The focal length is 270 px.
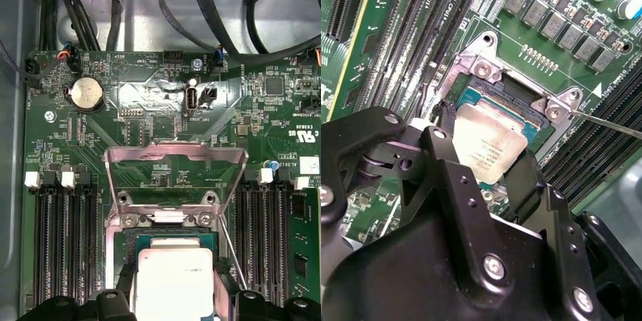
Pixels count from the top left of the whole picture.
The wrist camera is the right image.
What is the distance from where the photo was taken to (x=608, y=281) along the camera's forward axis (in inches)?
3.98

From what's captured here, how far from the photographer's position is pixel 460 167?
0.310 feet

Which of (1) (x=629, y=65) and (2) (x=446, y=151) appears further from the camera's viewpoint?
(1) (x=629, y=65)

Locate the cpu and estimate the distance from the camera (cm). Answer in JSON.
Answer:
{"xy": [491, 144], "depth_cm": 15.1}

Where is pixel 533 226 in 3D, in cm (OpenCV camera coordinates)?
(2.2, 2.8, 11.4)

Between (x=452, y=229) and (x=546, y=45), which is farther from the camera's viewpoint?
(x=546, y=45)

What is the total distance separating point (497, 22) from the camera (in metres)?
0.130

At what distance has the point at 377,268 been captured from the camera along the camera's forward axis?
56 millimetres

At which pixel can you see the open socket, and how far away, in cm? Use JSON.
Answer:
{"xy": [496, 101], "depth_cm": 14.7}

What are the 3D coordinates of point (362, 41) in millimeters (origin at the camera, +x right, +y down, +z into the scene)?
(-51, -52, 110)

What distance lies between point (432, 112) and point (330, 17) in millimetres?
68

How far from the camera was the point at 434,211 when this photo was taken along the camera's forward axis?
3.19 inches

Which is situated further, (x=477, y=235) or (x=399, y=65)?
(x=399, y=65)

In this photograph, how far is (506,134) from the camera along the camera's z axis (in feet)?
0.487

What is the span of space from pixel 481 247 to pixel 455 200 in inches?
0.66

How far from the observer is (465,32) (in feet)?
0.432

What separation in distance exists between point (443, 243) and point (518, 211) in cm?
7.4

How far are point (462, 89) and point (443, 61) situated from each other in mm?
18

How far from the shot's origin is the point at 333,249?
62 mm
